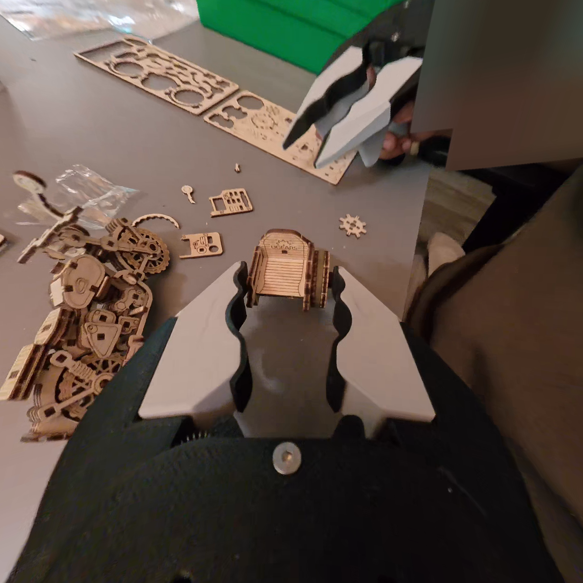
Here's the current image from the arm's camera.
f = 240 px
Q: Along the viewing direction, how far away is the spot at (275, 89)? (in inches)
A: The spot at (275, 89) sits about 13.2 in away.
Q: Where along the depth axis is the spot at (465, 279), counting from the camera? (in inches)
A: Its depth is about 8.9 in.
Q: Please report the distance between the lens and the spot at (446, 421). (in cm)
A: It's 6.1 cm away.
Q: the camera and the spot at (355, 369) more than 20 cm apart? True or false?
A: false
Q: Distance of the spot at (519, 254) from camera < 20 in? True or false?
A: true
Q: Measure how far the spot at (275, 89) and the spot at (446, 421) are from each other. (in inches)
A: My estimate is 16.5 in.
